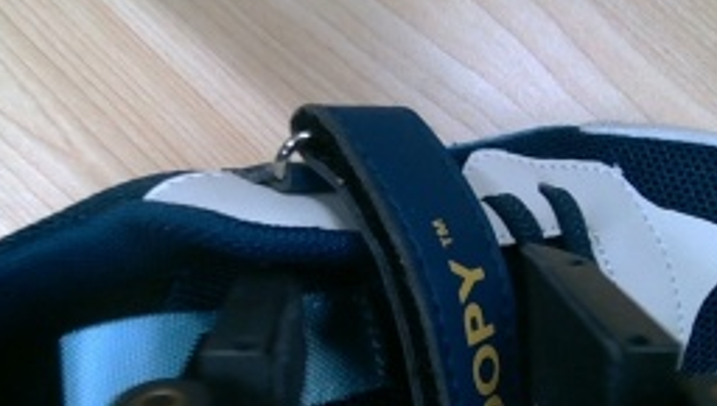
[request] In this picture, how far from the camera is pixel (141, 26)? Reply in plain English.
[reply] Roughly 0.183 metres.
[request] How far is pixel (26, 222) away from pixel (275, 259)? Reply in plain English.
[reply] Somewhere around 0.113 metres.
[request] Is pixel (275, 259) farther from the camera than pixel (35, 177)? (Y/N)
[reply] N
